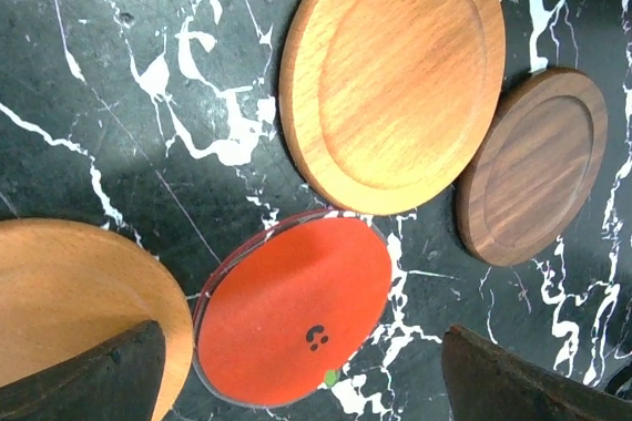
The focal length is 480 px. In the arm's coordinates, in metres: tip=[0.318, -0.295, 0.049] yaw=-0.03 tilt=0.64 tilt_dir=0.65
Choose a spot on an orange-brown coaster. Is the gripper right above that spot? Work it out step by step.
Orange-brown coaster: pixel (21, 290)
Going straight down, the gripper lands at: (261, 286)
Offset right in the picture ~ -0.072 m
Offset up in the picture ~ 0.021 m
Picture right, in the arm's axes = (cos(yaw), sin(yaw)) = (cos(-0.03), sin(-0.03)) = (1.000, -0.030)
Picture up, in the arm's axes = (-sin(yaw), cos(yaw)) = (0.030, 1.000)
Move = offset right * picture right + offset up * picture up = -0.072 * (1.000, -0.030) + 0.021 * (0.030, 1.000) = (-0.071, 0.023) m
Target = tip + move = (0.318, -0.295) + (-0.071, 0.023) = (0.247, -0.272) m
Length of the move = sqrt((-0.071)**2 + 0.023**2) = 0.075 m
Lined up (within 0.02 m)? 0.075 >= 0.02, so no
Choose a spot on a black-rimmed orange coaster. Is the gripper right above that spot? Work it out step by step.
Black-rimmed orange coaster: pixel (292, 298)
Going straight down, the gripper lands at: (261, 286)
Offset right in the picture ~ 0.012 m
Offset up in the picture ~ -0.009 m
Picture right, in the arm's axes = (cos(yaw), sin(yaw)) = (cos(-0.03), sin(-0.03)) = (1.000, -0.030)
Picture up, in the arm's axes = (-sin(yaw), cos(yaw)) = (0.030, 1.000)
Move = offset right * picture right + offset up * picture up = 0.012 * (1.000, -0.030) + (-0.009) * (0.030, 1.000) = (0.012, -0.009) m
Target = tip + move = (0.318, -0.295) + (0.012, -0.009) = (0.330, -0.304) m
Length of the move = sqrt(0.012**2 + (-0.009)**2) = 0.015 m
Lined up (within 0.02 m)? 0.015 < 0.02, so yes
